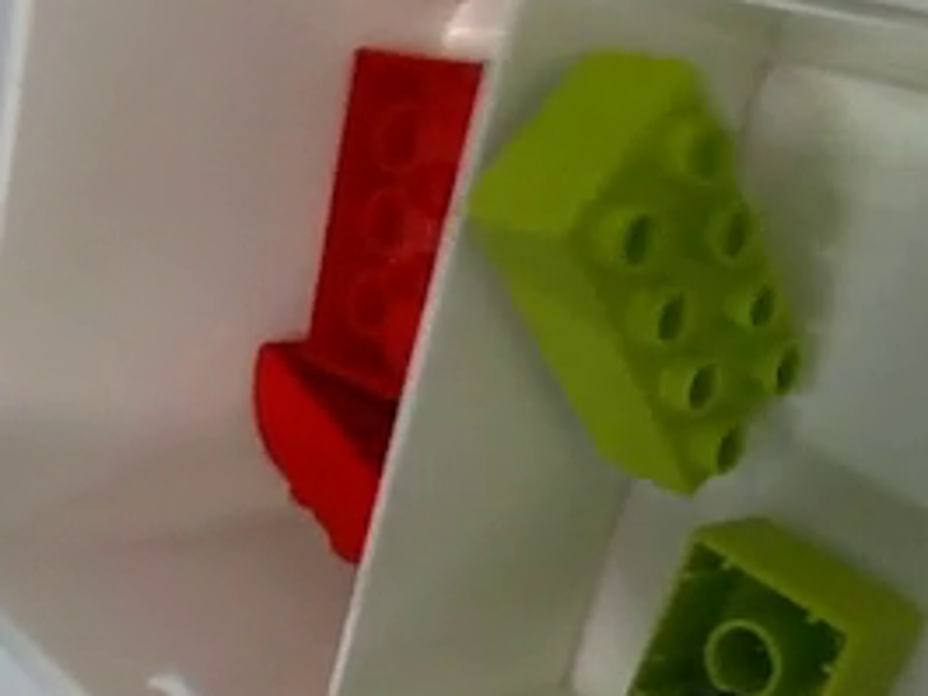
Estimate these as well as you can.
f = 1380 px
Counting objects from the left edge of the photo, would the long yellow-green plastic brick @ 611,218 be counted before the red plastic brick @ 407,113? no
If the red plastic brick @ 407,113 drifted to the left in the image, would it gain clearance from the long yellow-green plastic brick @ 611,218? yes
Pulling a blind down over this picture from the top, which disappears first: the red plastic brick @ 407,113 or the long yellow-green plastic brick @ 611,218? the red plastic brick
